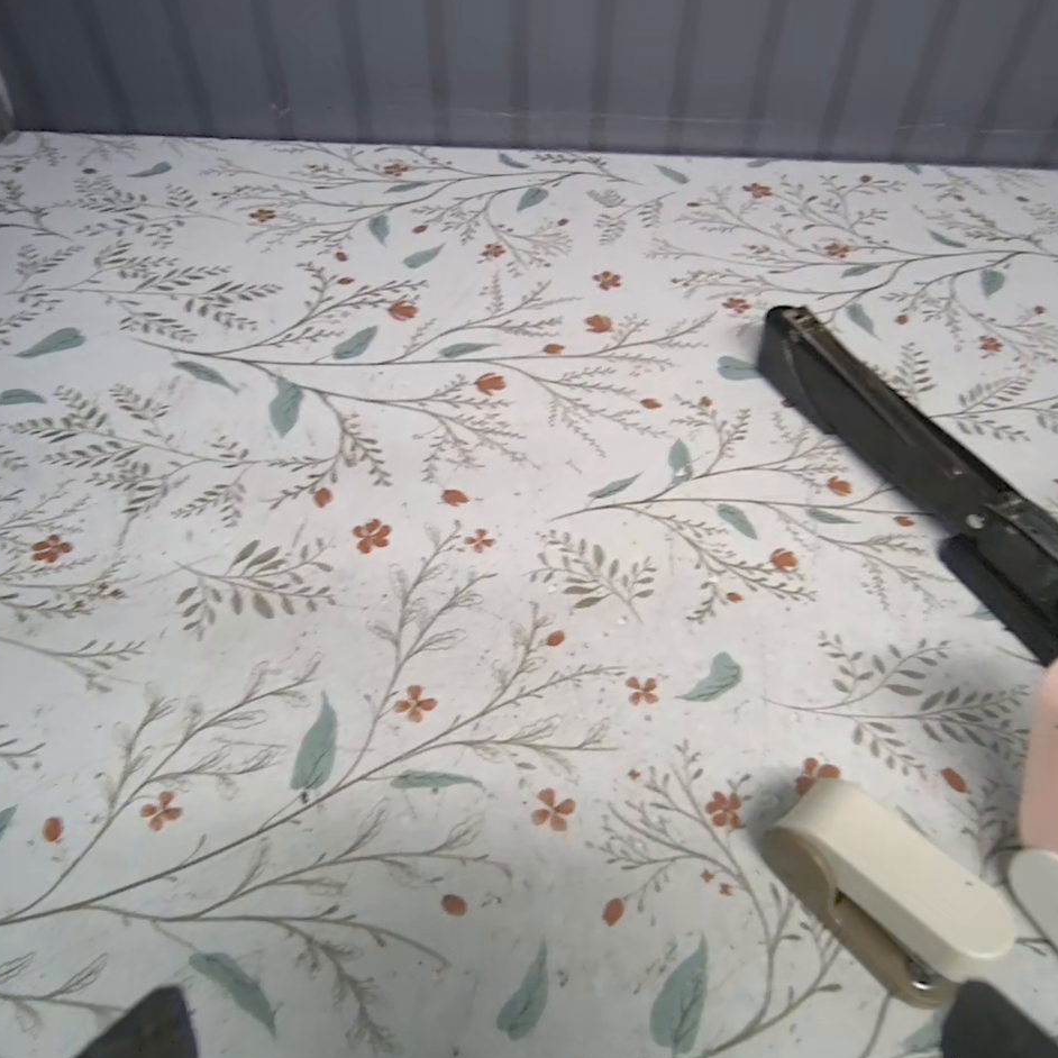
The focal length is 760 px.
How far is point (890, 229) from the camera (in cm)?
47.7
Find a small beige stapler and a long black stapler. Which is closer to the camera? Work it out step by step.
Small beige stapler: pixel (886, 891), depth: about 20.8 cm
Long black stapler: pixel (1004, 540), depth: about 30.1 cm
Compare the depths: 20.8 < 30.1
Answer: small beige stapler
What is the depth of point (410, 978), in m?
0.224
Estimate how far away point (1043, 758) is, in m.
0.223
